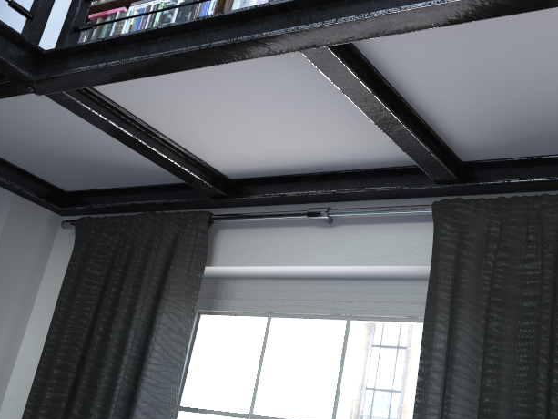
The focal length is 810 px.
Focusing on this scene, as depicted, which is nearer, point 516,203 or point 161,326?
point 516,203

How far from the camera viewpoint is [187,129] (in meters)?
2.56

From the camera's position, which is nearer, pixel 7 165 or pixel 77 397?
pixel 77 397

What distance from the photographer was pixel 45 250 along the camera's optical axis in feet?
11.2

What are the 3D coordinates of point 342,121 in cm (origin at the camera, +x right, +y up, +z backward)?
(18, 25, -229)

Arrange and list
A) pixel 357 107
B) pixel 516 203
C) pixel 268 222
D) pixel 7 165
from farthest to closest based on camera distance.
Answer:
pixel 7 165 → pixel 268 222 → pixel 516 203 → pixel 357 107

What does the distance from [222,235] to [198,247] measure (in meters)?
0.12

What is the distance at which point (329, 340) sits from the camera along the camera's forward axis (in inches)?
106

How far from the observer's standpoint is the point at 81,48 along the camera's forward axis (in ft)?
7.16

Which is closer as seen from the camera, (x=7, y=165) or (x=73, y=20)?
(x=73, y=20)

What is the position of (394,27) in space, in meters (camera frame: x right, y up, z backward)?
(0.24, 0.38, -1.64)

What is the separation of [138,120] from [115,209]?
0.79 m

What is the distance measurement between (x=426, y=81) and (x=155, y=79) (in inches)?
30.4

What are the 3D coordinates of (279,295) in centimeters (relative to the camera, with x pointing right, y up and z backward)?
(0, -30, -286)

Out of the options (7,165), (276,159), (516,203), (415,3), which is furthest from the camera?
(7,165)

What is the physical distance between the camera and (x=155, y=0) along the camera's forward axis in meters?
3.27

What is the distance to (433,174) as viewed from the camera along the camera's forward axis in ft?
7.74

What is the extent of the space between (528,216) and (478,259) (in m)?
0.18

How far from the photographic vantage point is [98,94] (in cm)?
241

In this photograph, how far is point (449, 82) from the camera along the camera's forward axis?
77.4 inches

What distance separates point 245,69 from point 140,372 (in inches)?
47.0

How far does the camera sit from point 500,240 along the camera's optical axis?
2.21 m

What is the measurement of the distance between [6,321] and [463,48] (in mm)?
2228
